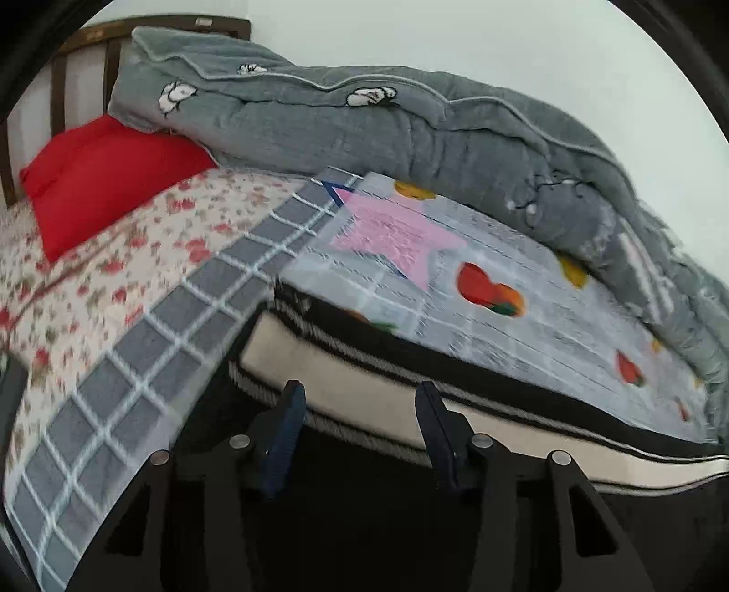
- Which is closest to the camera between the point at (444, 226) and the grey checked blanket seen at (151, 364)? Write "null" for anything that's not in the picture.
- the grey checked blanket seen at (151, 364)
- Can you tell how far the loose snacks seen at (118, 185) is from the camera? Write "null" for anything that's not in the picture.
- null
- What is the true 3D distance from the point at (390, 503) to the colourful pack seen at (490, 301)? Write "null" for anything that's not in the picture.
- null
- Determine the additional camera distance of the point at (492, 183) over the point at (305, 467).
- 199 mm
